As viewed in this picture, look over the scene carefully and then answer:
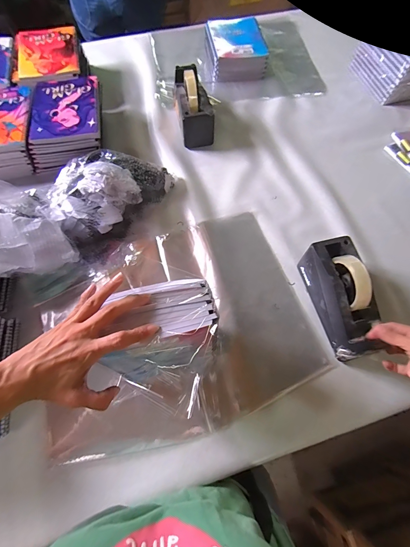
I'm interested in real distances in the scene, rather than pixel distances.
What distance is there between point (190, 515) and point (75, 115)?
0.75 meters

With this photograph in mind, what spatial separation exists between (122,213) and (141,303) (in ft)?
1.08

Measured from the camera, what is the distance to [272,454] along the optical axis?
429 millimetres

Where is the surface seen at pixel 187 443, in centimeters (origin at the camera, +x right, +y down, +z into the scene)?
(-2.9, 27.4, 43.1)

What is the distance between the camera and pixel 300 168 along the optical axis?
0.67m

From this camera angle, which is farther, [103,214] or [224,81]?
[224,81]

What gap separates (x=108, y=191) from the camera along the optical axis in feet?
1.75

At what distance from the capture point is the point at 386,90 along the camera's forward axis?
72.7 cm

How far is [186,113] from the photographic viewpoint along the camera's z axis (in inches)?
24.40

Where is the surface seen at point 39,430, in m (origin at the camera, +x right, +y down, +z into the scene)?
(-0.271, 0.256, 0.440)

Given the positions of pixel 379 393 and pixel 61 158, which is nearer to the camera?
pixel 379 393

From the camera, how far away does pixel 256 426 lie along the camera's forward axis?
44.2 centimetres

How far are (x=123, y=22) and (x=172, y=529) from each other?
1.53 m

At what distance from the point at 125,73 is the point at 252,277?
0.74 metres

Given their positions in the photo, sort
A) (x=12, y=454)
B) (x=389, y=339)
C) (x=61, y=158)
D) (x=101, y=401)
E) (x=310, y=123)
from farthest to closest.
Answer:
(x=310, y=123) → (x=61, y=158) → (x=12, y=454) → (x=389, y=339) → (x=101, y=401)

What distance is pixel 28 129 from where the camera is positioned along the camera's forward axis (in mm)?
597

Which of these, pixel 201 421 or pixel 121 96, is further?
pixel 121 96

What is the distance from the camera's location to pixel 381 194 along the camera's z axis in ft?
2.09

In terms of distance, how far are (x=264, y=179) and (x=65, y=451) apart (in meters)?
0.67

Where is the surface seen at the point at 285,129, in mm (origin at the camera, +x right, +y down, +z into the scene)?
(214, -382, 713)

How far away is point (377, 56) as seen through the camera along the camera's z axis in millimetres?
728

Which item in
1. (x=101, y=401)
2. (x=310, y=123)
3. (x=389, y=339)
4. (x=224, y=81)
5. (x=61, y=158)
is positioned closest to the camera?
(x=101, y=401)

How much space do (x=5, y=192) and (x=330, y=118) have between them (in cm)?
80.3
